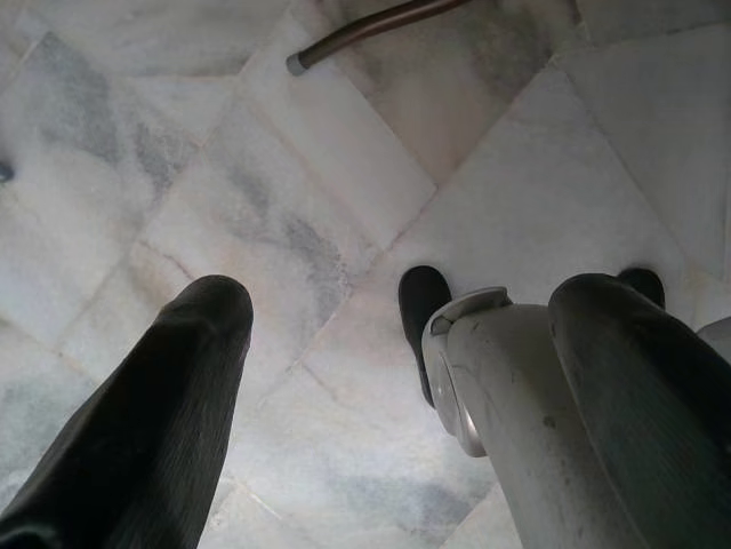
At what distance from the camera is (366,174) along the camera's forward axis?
60.4 centimetres

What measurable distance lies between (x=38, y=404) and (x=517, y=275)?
670mm

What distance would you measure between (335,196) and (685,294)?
47.0 cm

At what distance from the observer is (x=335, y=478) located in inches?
24.66

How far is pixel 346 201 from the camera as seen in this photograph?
23.89 inches

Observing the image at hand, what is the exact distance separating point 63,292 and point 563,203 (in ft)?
2.205

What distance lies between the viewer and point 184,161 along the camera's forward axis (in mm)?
611

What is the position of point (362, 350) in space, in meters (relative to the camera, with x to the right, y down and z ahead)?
(-0.010, 0.102, 0.616)

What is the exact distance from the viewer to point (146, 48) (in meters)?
0.607

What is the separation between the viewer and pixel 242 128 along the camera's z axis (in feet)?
1.990

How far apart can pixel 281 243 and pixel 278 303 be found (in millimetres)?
80

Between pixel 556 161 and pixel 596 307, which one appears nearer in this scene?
pixel 596 307

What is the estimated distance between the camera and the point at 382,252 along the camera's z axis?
0.609 meters

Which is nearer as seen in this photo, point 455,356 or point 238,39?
point 455,356

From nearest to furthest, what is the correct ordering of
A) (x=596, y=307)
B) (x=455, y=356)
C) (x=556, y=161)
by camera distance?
(x=596, y=307)
(x=455, y=356)
(x=556, y=161)

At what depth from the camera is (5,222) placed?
0.624 meters

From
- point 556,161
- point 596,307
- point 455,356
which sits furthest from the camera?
point 556,161

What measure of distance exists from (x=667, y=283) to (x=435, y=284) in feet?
0.990

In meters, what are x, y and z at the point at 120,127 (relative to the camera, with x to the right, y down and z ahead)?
(-0.329, -0.191, 0.612)

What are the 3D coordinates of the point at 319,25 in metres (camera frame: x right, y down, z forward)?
(-0.066, -0.316, 0.597)

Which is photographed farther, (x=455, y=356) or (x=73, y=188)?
(x=73, y=188)

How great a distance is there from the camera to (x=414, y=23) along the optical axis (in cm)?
59.4

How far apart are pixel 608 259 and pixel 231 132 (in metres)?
0.514
